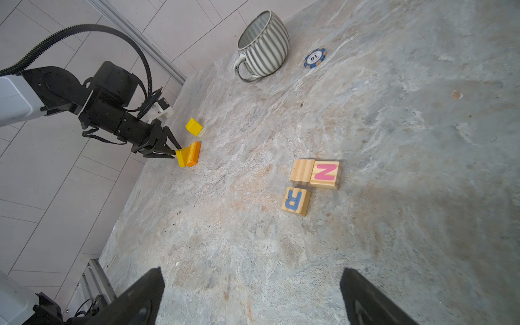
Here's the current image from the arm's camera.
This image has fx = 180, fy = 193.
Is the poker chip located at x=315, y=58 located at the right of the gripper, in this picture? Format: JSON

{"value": true}

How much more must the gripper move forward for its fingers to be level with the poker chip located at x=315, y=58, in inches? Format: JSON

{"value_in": 12.7}

